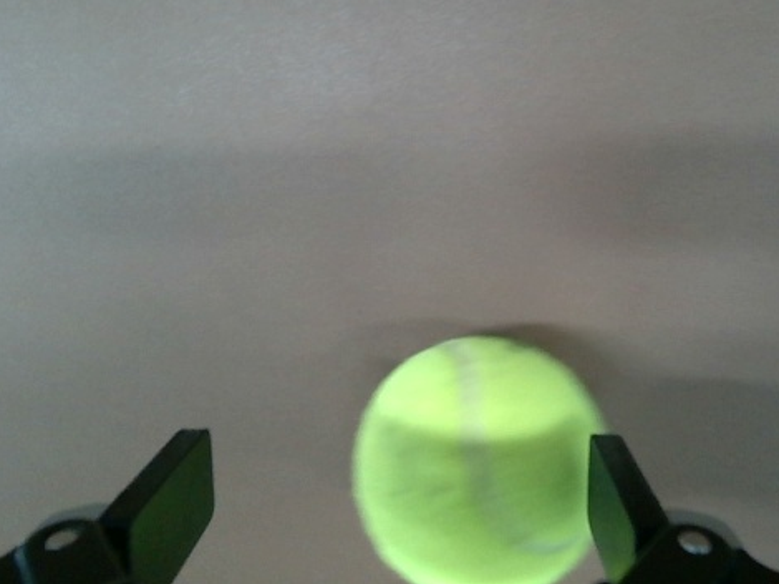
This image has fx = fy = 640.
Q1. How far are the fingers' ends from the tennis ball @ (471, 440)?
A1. 2cm

